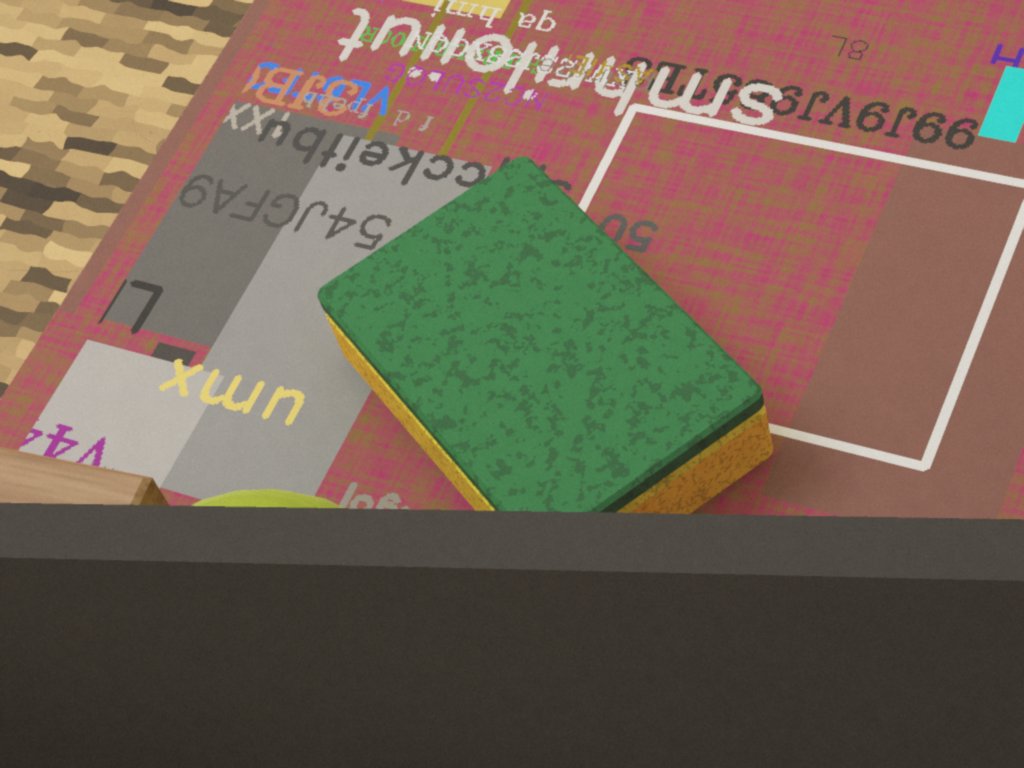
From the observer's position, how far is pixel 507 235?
512 mm

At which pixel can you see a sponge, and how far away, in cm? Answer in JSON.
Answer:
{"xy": [545, 359], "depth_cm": 48.9}

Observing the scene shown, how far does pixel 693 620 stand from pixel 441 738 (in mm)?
46

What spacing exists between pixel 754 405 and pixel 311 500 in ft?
0.318

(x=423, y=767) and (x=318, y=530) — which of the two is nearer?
(x=318, y=530)

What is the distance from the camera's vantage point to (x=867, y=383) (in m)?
0.499

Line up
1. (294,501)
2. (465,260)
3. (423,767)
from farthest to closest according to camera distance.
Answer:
(465,260) > (294,501) > (423,767)

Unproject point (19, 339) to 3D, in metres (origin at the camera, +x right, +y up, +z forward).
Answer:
(-0.391, 0.035, 1.780)

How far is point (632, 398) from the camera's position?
47.9 centimetres

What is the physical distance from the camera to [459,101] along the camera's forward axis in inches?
22.58

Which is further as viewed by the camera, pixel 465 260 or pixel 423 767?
pixel 465 260

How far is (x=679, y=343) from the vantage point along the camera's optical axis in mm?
484

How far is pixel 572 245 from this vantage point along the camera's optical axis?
50.6 cm

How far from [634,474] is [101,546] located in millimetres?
236

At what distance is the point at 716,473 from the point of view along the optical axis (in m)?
0.483

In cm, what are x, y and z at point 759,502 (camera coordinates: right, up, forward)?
(5.4, -2.6, 48.7)

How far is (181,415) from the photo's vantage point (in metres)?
0.533

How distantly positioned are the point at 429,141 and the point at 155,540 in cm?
33.6
